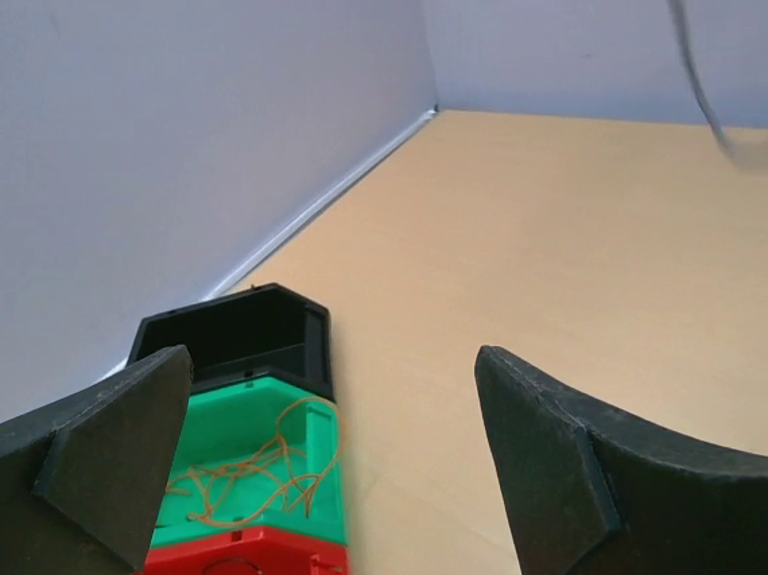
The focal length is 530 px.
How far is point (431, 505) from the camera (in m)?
0.38
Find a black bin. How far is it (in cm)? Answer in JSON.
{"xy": [258, 331], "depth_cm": 52.0}
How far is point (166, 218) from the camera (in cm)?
60.2
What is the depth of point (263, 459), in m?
0.44
